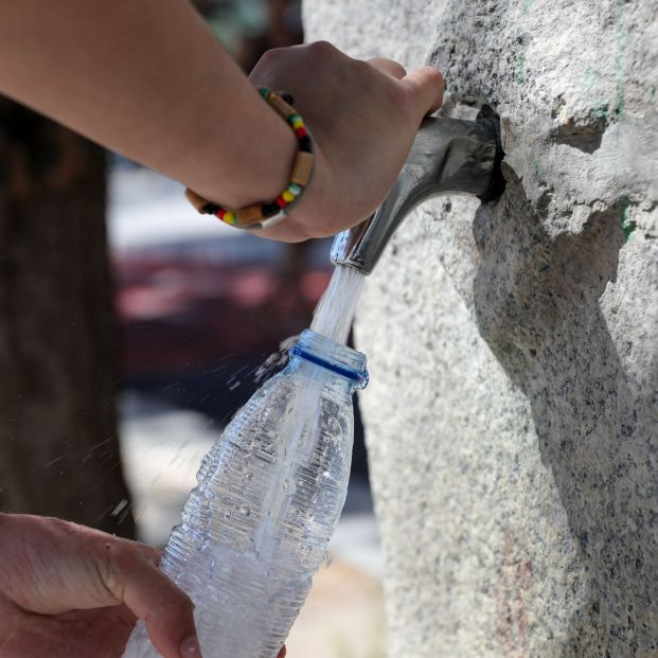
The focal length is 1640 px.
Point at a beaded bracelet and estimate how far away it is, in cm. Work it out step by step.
Pixel: (291, 189)
Edges: (238, 227), (303, 120)
Size in the image = √((303 − 238)² + (227 − 120)²) = 125 px
Real size ≈ 4.5 cm
Distance from the camera = focal length × real size / size in the image = 1640 × 4.5 / 125 = 59.0 cm
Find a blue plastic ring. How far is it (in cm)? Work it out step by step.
Pixel: (330, 366)
Edges: (290, 350), (367, 381)
Size in the image = √((367 − 290)² + (381 − 350)²) = 83 px
Real size ≈ 3.4 cm
Distance from the camera = focal length × real size / size in the image = 1640 × 3.4 / 83 = 67.2 cm
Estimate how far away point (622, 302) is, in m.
0.629
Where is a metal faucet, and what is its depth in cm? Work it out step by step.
Pixel: (429, 178)
Edges: (336, 263), (497, 123)
Size in the image = √((497 − 336)² + (263 − 123)²) = 213 px
Real size ≈ 8.9 cm
Distance from the camera = focal length × real size / size in the image = 1640 × 8.9 / 213 = 68.5 cm
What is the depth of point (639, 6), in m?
0.605
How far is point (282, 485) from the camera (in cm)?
70.7
